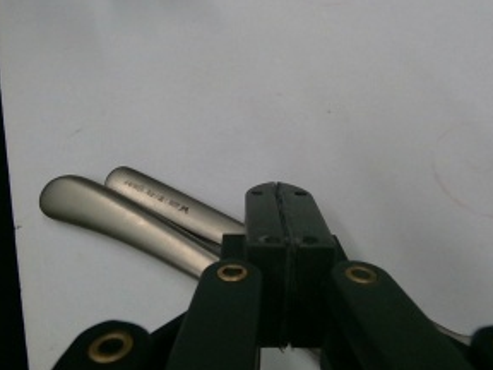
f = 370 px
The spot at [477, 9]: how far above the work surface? approx. 0 mm
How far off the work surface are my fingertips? approx. 18 mm
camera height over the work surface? approx. 121 mm
